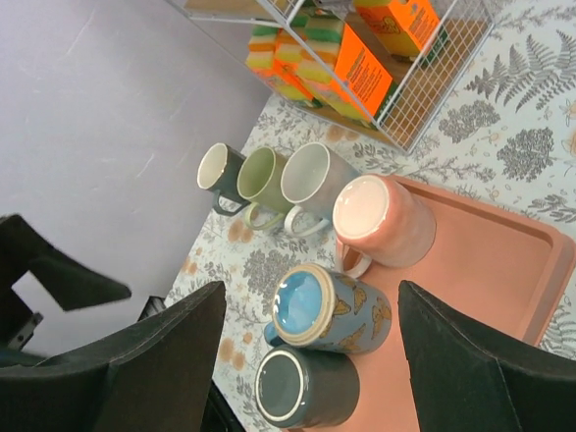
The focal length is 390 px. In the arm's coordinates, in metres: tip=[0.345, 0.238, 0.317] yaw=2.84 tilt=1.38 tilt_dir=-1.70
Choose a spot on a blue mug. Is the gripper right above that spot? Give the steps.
Blue mug: pixel (326, 309)
Going straight down, the gripper lands at: (524, 367)
Gap right in the image ≈ -0.130 m
Gap up in the image ≈ 0.050 m
Image right, in the arm's axes = (cos(yaw), sin(yaw)) = (cos(2.84), sin(2.84)) = (-0.955, 0.297)
Image up, in the arm's axes = (-sin(yaw), cos(yaw)) = (-0.297, -0.955)
Move = gap right × image right + gap up × image up = -0.130 × (-0.955, 0.297) + 0.050 × (-0.297, -0.955) = (0.109, -0.086) m
Target = tip + move = (0.345, 0.238) + (0.109, -0.086) = (0.454, 0.152) m
Length of the move = √(0.109² + (-0.086)²) = 0.139 m
Lined up (within 0.02 m)? 0.139 ≥ 0.02, so no
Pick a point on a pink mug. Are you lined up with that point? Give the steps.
Pink mug: pixel (383, 221)
Going straight down, the gripper lands at: (524, 367)
Gap right in the image ≈ -0.074 m
Gap up in the image ≈ 0.133 m
Image right, in the arm's axes = (cos(yaw), sin(yaw)) = (cos(2.84), sin(2.84)) = (-0.955, 0.297)
Image up, in the arm's axes = (-sin(yaw), cos(yaw)) = (-0.297, -0.955)
Move = gap right × image right + gap up × image up = -0.074 × (-0.955, 0.297) + 0.133 × (-0.297, -0.955) = (0.031, -0.149) m
Target = tip + move = (0.345, 0.238) + (0.031, -0.149) = (0.376, 0.089) m
Length of the move = √(0.031² + (-0.149)²) = 0.152 m
Lined up (within 0.02 m)? 0.152 ≥ 0.02, so no
